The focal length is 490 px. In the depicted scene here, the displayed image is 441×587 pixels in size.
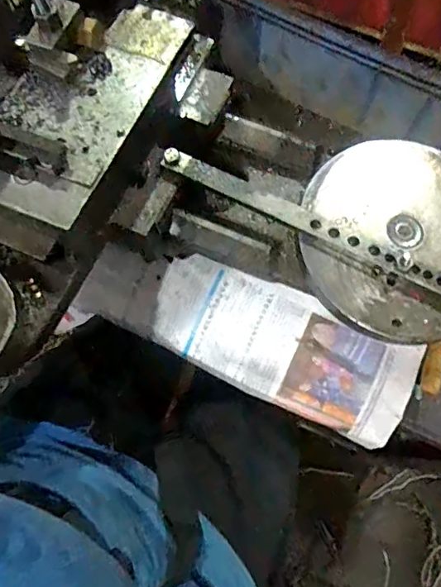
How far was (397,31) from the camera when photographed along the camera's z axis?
0.469 metres

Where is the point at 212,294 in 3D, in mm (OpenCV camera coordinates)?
(-8, -2, 532)

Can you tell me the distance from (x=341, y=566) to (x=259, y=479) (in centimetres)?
67.5

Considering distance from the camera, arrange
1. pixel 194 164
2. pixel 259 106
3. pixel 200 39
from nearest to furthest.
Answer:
1. pixel 194 164
2. pixel 200 39
3. pixel 259 106

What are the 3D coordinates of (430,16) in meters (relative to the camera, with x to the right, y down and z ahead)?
(0.211, -0.279, 0.444)

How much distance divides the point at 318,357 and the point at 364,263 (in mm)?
138

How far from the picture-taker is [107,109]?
407 mm

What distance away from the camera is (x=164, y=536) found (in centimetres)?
47.4

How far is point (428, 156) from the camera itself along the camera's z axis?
449 mm

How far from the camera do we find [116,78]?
1.364ft

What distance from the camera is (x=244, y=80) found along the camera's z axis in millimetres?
644

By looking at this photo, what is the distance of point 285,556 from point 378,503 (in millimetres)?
238

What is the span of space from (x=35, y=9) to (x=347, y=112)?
15.60 inches

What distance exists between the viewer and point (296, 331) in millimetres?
519

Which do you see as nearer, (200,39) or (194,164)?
(194,164)

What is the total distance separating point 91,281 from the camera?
553 millimetres

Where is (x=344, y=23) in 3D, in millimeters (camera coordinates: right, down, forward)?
(135, -295, 488)

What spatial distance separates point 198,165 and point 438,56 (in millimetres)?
284

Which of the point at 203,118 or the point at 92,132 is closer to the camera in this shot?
the point at 92,132

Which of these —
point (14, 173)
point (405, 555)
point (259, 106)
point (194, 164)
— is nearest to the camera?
point (14, 173)

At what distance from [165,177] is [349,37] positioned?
27.2cm

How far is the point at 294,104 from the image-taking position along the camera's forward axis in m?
0.636

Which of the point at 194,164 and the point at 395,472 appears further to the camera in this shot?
the point at 395,472
